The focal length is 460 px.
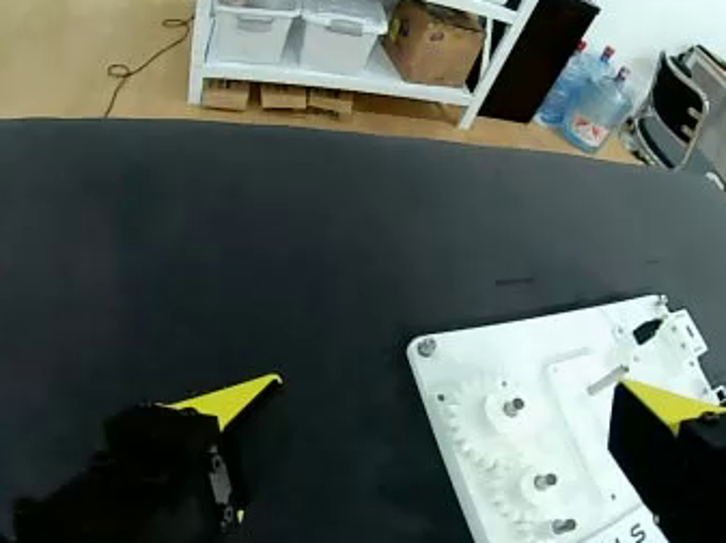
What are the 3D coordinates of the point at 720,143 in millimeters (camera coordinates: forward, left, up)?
(2376, -2496, 861)

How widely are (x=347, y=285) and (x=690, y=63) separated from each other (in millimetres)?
2982

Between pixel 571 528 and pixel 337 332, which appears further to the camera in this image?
pixel 337 332

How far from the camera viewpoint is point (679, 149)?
100.1cm

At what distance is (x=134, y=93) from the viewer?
136.3cm

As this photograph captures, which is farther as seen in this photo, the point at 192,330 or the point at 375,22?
the point at 375,22

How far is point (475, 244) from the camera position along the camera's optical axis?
38.6cm

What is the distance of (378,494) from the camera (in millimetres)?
243

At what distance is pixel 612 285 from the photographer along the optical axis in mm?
408

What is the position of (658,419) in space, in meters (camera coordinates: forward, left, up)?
(0.078, -0.061, -0.034)

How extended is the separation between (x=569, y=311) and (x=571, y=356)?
0.05 meters

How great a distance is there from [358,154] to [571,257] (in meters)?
0.23

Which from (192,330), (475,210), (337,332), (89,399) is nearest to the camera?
(89,399)

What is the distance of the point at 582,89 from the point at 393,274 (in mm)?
1946

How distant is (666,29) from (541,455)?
2707 mm

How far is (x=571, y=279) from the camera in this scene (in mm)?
396

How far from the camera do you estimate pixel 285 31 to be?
51.58 inches

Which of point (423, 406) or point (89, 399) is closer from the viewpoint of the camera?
point (89, 399)

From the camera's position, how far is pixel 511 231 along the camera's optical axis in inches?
16.20

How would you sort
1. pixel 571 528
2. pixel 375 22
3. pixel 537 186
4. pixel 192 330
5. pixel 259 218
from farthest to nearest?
pixel 375 22 → pixel 537 186 → pixel 259 218 → pixel 192 330 → pixel 571 528

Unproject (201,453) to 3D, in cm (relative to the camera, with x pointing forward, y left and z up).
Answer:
(7.5, 3.0, -3.3)

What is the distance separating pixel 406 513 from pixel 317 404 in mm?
84

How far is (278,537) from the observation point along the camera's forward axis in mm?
214
